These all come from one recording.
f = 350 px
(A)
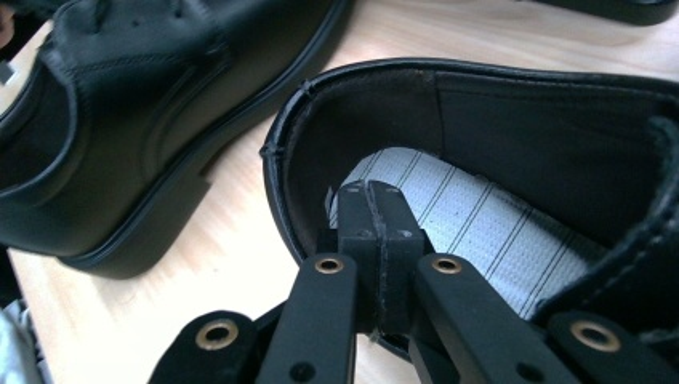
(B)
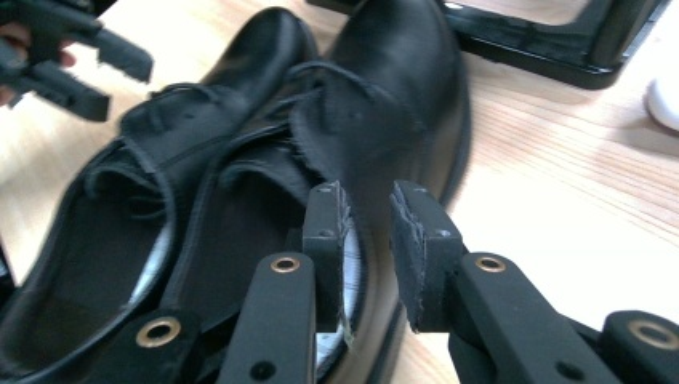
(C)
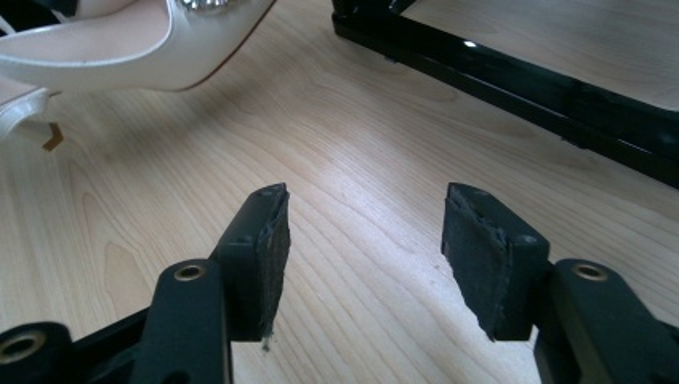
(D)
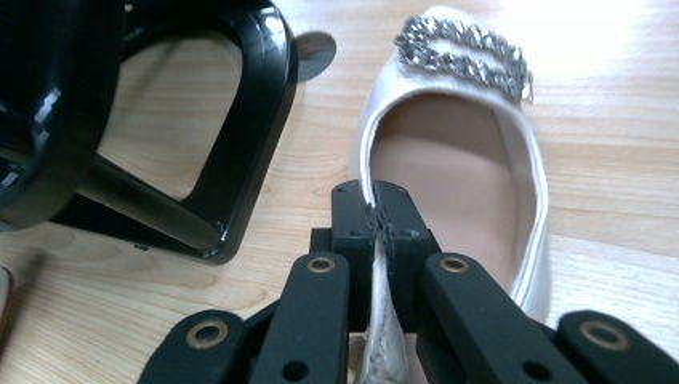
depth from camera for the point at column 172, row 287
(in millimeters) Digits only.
201
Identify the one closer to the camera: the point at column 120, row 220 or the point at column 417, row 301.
point at column 417, row 301
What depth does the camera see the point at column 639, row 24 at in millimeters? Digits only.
178
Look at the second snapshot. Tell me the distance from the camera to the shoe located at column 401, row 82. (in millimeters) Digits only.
168
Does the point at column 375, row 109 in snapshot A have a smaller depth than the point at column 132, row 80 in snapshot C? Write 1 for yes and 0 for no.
1
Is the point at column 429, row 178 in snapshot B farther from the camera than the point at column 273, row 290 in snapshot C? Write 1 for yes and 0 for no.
1
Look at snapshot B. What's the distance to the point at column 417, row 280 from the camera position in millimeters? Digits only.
78
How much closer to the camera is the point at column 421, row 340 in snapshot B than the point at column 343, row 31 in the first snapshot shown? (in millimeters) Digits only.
59
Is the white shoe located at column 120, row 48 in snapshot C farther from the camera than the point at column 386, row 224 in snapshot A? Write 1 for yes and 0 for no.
1
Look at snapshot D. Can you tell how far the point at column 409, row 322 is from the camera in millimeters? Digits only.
80
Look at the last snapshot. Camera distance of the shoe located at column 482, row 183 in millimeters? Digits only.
163
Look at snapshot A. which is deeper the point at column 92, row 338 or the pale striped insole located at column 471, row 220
point at column 92, row 338
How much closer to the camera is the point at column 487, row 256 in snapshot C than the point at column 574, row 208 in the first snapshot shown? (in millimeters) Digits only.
47
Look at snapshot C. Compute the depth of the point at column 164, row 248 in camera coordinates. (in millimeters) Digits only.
213
